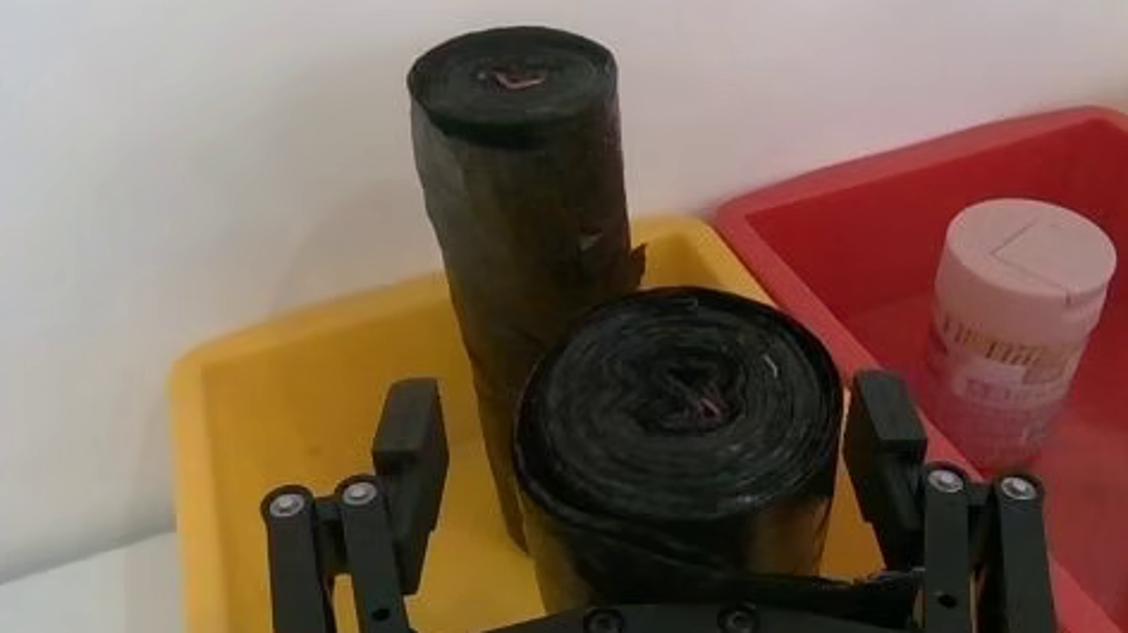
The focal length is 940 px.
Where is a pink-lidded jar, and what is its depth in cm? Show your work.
Location: (1021, 280)
Edge pixels: (933, 312), (1082, 355)
Size in pixels = √((1082 − 933)² + (355 − 312)²) = 155 px
Actual size ≈ 4.8 cm
Depth = focal length × actual size / size in pixels = 940 × 4.8 / 155 = 29.1 cm
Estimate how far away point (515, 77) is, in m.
0.22
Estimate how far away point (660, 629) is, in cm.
12.5
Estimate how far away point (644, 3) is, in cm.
28.4
